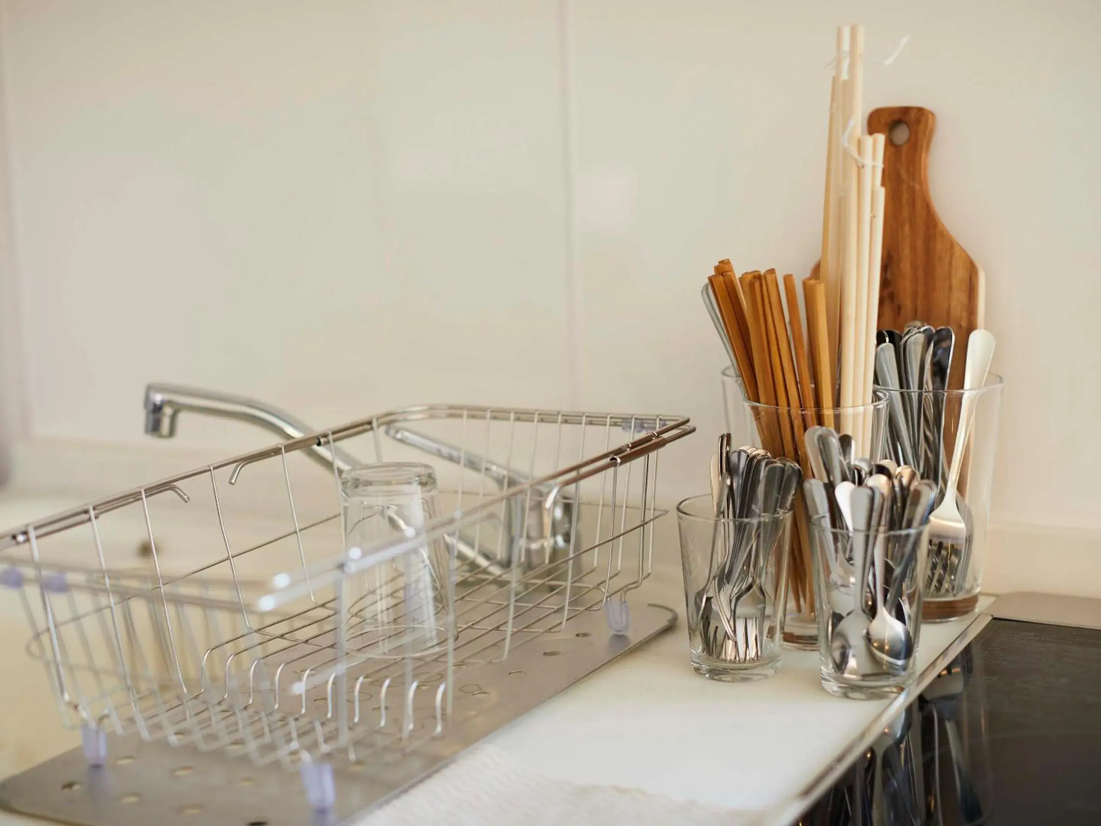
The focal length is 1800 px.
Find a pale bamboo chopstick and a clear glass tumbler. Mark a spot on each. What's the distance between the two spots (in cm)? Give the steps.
Pale bamboo chopstick: at (835, 187), depth ≈ 116.6 cm
Clear glass tumbler: at (791, 446), depth ≈ 115.0 cm
Gap across the image ≈ 17.0 cm
Depth gap = 116.6 - 115.0 = 1.6 cm
Distance = √(gap across the image² + depth gap²) = √(17.0² + 1.6²) = 17.1 cm
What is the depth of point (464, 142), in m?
1.456
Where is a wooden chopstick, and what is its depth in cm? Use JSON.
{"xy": [786, 365], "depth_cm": 114.5}
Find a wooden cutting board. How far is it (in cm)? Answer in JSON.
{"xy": [923, 240], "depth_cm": 123.7}
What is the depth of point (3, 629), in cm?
160.1
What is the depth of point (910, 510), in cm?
108.6
